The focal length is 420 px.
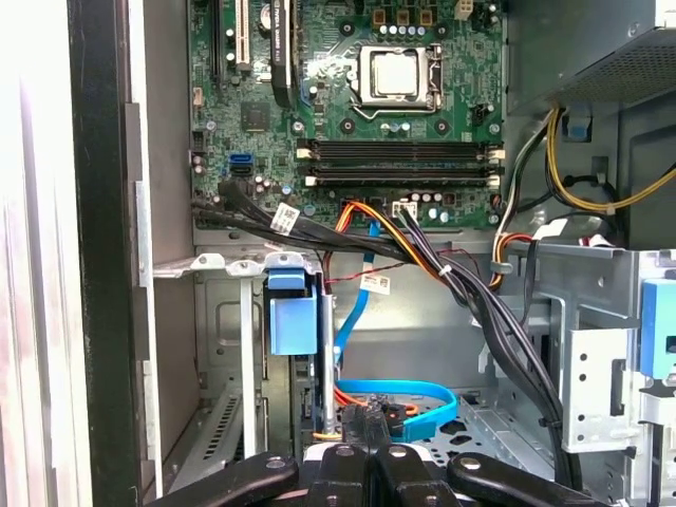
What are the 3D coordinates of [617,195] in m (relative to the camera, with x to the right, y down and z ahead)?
(0.236, -0.053, 0.348)

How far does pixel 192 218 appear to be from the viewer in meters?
0.325

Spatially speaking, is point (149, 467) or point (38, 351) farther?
point (38, 351)

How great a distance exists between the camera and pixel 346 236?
0.267 metres

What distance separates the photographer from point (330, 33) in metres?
0.322

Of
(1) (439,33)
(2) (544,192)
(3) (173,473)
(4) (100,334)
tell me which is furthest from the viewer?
(2) (544,192)

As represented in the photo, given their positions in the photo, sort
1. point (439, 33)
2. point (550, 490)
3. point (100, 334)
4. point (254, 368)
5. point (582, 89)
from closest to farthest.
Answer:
point (550, 490) → point (100, 334) → point (254, 368) → point (582, 89) → point (439, 33)

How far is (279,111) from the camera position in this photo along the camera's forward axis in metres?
0.322

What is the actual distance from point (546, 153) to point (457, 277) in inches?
5.06

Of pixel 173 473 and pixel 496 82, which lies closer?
pixel 173 473

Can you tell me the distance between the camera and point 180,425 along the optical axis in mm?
275

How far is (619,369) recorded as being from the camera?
200 mm

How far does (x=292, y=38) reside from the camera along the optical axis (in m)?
0.253

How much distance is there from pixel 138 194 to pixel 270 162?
161 millimetres

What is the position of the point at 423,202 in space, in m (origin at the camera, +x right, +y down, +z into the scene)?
(0.069, -0.045, 0.332)

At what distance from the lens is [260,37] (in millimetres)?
316

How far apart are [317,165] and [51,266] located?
0.754ft

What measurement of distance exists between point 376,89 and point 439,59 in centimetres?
5.6

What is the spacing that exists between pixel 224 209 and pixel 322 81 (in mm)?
125

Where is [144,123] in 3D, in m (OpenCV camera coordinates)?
(-0.080, -0.057, 0.172)

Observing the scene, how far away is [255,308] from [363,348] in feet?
0.595

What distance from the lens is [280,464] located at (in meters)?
0.102
